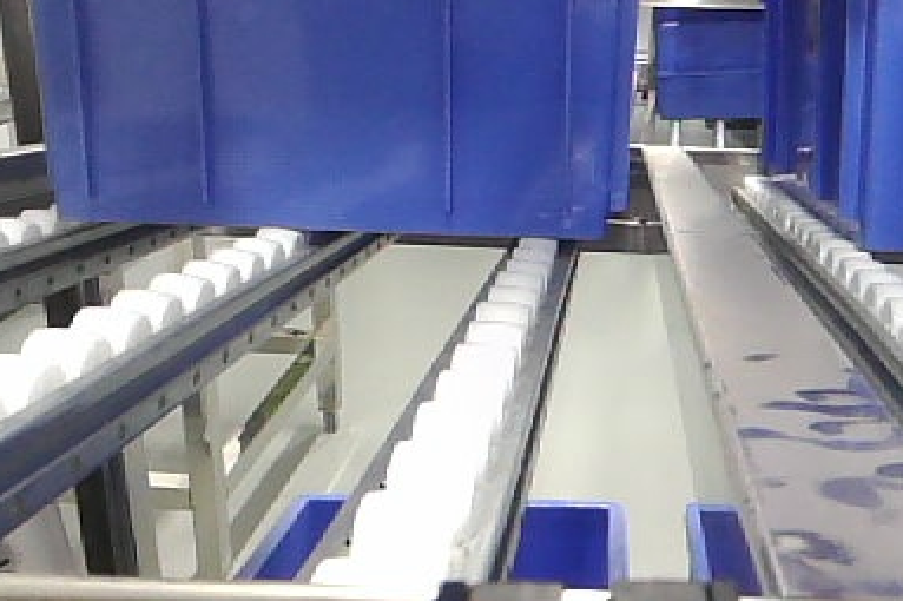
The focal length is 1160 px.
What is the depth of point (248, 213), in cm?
68.0
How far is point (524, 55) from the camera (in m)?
0.641
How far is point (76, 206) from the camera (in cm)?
68.0
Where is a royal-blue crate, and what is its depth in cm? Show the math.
Location: (258, 64)
Edge pixels: (39, 56), (630, 82)
Size in pixels = √((630 - 39)² + (82 - 56)²) = 592 px
Real size ≈ 32.9 cm
Depth = focal length × real size / size in pixels = 1160 × 32.9 / 592 = 64.5 cm
